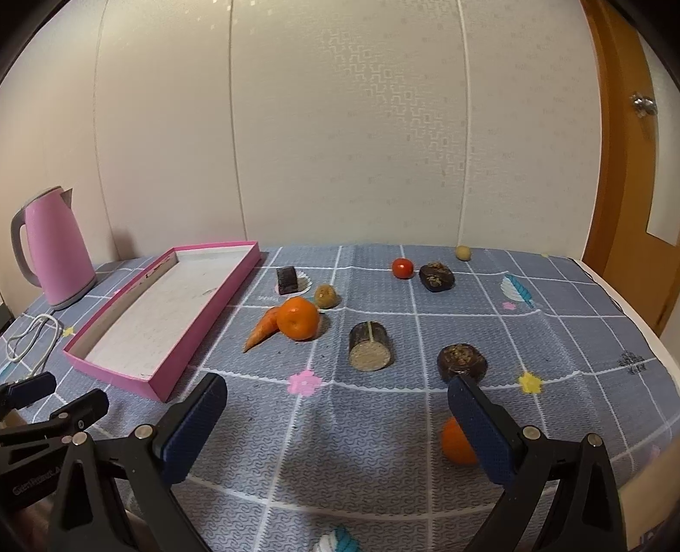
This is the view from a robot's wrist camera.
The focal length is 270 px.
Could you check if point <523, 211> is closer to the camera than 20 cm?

nope

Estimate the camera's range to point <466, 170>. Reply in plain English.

The depth is 39.0 cm.

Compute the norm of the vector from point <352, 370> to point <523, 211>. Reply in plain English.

Straight line: 44.1 cm.

